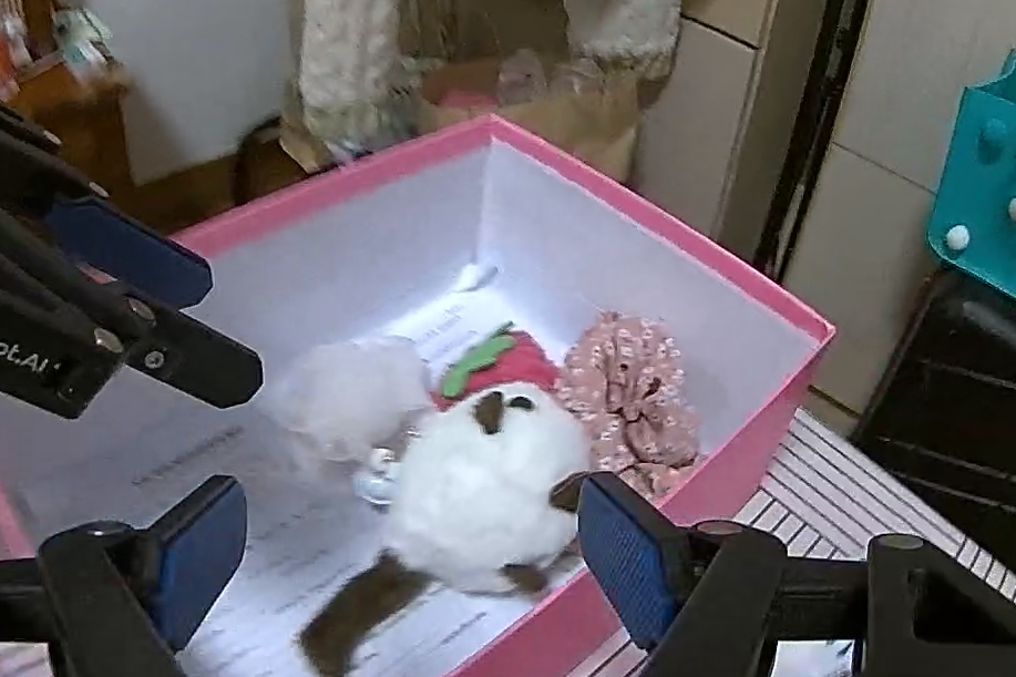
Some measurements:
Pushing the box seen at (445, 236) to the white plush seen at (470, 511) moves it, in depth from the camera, closer
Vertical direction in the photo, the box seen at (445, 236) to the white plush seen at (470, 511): down.
